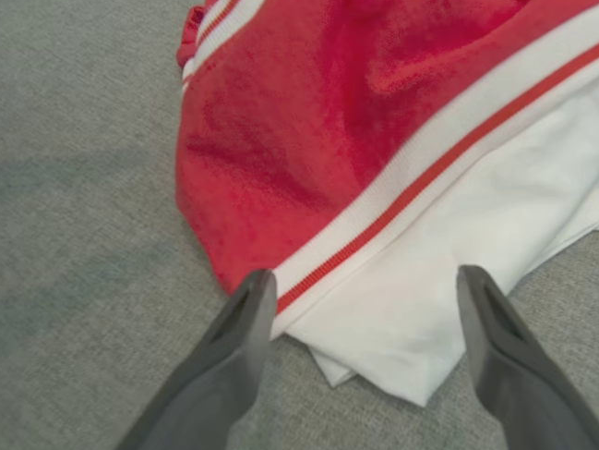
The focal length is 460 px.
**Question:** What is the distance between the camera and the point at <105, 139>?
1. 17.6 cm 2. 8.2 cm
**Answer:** 1

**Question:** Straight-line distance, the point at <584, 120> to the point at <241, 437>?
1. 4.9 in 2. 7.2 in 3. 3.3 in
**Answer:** 1

